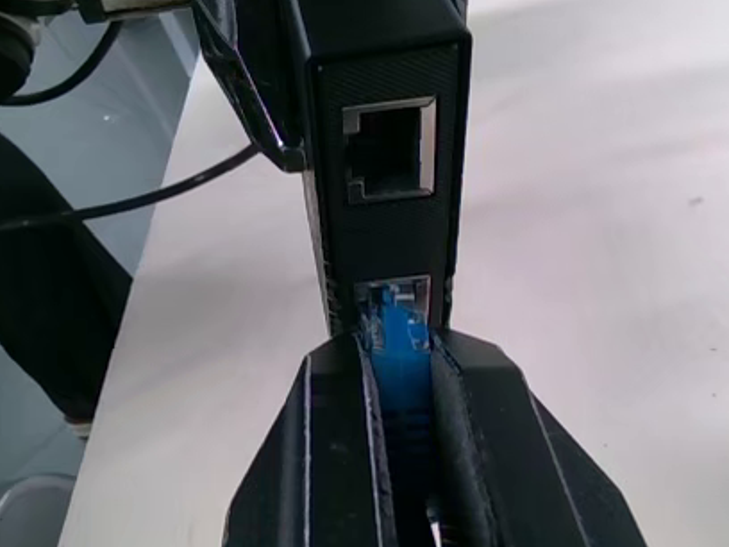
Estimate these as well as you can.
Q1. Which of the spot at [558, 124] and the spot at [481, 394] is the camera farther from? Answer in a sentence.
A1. Measured from the camera, the farther of the spot at [558, 124] and the spot at [481, 394] is the spot at [558, 124].

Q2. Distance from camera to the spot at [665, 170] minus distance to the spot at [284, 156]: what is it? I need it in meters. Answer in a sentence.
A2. Depth-wise, the spot at [665, 170] exceeds the spot at [284, 156] by 0.189 metres.

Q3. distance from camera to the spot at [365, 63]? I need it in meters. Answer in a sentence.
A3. The camera is separated from the spot at [365, 63] by 0.081 metres.

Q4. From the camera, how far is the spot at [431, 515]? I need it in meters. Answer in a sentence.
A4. From where the picture was taken, the spot at [431, 515] is about 0.078 metres away.

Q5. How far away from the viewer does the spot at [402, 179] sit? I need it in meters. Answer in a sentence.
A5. From where the picture was taken, the spot at [402, 179] is about 0.090 metres away.

